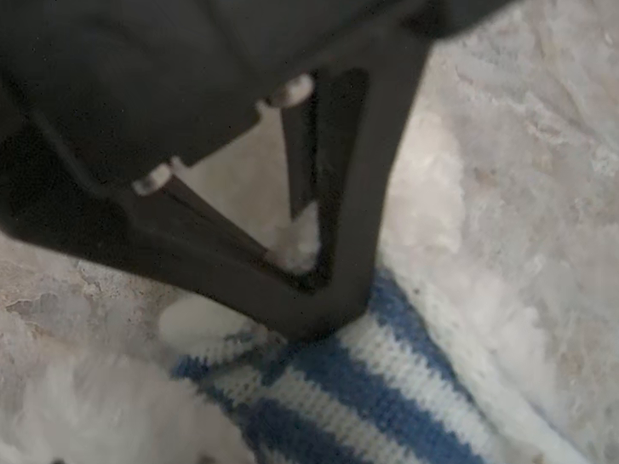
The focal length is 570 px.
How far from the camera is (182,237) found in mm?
88

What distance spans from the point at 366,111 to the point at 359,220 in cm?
2.4

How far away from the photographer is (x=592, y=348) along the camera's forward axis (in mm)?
377

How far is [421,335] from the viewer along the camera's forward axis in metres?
0.128

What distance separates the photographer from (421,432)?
12.4 cm

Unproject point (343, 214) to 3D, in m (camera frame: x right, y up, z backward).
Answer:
(0.004, 0.003, -0.105)

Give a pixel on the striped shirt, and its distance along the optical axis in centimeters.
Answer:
(396, 459), 12.2 centimeters

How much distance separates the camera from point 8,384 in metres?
0.186

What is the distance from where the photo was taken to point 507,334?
0.140m

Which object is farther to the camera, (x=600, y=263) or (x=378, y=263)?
(x=600, y=263)

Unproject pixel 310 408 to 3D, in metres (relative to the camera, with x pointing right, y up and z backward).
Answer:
(-0.002, -0.032, -0.122)

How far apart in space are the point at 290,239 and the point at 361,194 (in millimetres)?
19

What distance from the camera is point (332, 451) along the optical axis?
0.121m

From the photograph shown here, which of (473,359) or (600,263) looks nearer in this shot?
(473,359)

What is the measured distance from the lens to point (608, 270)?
0.397 m

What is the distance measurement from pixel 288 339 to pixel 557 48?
0.340 metres

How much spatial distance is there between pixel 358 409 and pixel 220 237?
0.141 feet
